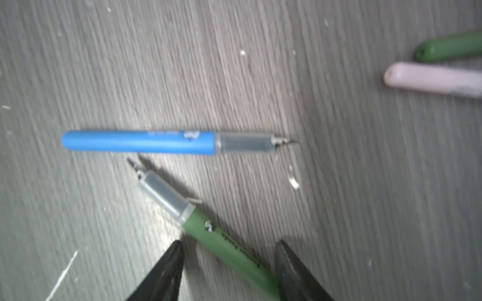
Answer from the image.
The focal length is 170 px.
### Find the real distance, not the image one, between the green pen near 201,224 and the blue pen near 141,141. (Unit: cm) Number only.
5.1

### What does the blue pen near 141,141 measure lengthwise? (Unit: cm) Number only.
12.3

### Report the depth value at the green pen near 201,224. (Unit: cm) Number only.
9.0

